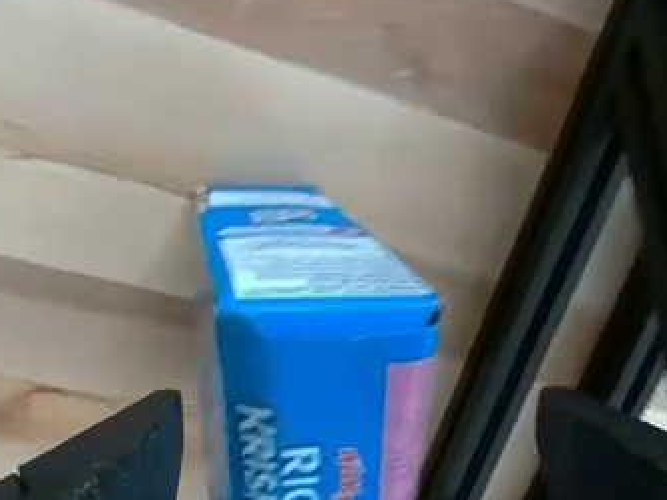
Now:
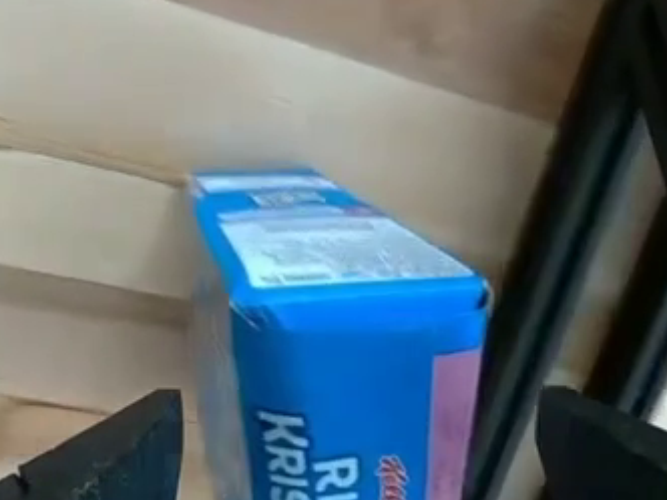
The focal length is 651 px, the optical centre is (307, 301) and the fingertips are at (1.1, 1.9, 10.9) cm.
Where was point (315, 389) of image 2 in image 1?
[285, 387]
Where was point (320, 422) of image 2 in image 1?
[288, 416]
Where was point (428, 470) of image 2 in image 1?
[382, 462]
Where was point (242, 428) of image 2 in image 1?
[223, 419]
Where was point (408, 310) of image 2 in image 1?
[367, 323]
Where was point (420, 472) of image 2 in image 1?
[375, 463]
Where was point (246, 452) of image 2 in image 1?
[226, 440]
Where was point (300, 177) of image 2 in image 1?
[300, 194]
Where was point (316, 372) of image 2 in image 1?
[286, 373]
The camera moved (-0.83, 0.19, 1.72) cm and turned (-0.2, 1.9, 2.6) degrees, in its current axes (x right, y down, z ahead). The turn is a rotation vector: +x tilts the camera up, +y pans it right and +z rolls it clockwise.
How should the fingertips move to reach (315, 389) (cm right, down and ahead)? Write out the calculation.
Match in image 1: (285, 387)
Lens distortion: small
Corrected for the turn = (285, 387) rotated by (0.2, -1.9, -2.6) degrees = (267, 386)
Shift in x = 267 − 315 = -48 px
Pixels from centre = 267 − 307 = -40 px
Depth = (focal length × move right − pixels from centre × move ahead) / shift = (651 × (-0.83) − (-40) × 1.72) / (-48) = (-540.33 − (-68.8)) / (-48) = -471.53 / (-48) = 9.8 cm
Right of the camera = (x − centre x) × depth / focal length = (315 − 307) × 9.8 / 651 = 0.1 cm
Down from the camera = (y − centre y) × depth / focal length = (389 − 301) × 9.8 / 651 = 1.3 cm
Offset = (right, down, depth) − fingertips = (0.1, 1.3, 9.8) − (1.1, 1.9, 10.9) = (-1.0, -0.6, -1.1) cm
Would the fingertips close on that exact spot? yes
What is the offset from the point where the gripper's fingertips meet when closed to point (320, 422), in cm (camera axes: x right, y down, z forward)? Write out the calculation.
Match in image 1: (288, 416)
Lens distortion: small
Corrected for the turn = (288, 416) rotated by (0.2, -1.9, -2.6) degrees = (272, 415)
Shift in x = 272 − 320 = -48 px
Pixels from centre = 272 − 307 = -35 px
Depth = (focal length × move right − pixels from centre × move ahead) / shift = (651 × (-0.83) − (-35) × 1.72) / (-48) = (-540.33 − (-60.2)) / (-48) = -480.13 / (-48) = 10.0 cm
Right of the camera = (x − centre x) × depth / focal length = (320 − 307) × 10.0 / 651 = 0.2 cm
Down from the camera = (y − centre y) × depth / focal length = (422 − 301) × 10.0 / 651 = 1.9 cm
Offset = (right, down, depth) − fingertips = (0.2, 1.9, 10.0) − (1.1, 1.9, 10.9) = (-0.9, 0.0, -0.9) cm
Would the fingertips close on that exact spot? yes
